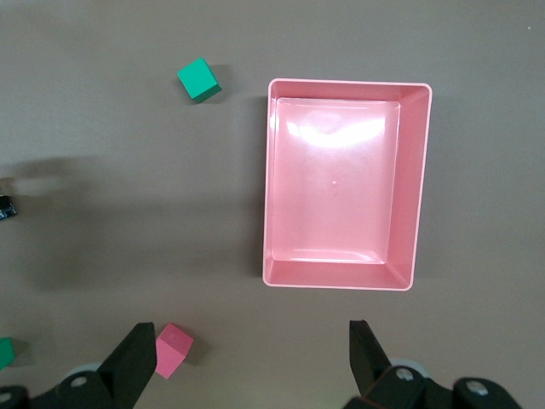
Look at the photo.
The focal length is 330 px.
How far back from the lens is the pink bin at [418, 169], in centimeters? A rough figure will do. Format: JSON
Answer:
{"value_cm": 51}
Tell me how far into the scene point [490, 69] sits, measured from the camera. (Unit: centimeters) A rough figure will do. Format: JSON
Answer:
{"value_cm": 56}
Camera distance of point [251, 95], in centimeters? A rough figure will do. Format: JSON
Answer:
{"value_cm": 58}
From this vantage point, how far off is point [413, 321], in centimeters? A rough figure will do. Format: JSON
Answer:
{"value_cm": 64}
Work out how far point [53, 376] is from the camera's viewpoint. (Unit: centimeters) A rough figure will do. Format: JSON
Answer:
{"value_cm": 67}
